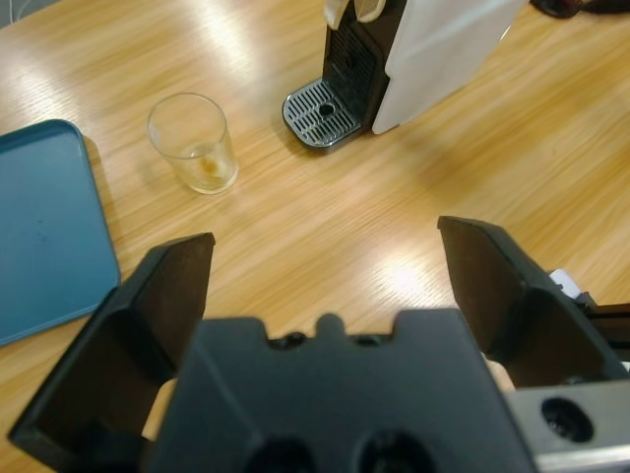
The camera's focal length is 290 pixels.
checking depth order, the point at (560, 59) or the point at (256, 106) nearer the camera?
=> the point at (256, 106)
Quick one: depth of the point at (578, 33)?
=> 0.47 m
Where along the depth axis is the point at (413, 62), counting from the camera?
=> 0.28 m
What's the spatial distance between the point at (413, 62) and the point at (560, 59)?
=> 0.36 m
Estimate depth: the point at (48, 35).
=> 0.37 m
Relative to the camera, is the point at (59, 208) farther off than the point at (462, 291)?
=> yes
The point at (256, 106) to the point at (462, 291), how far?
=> 0.37 m
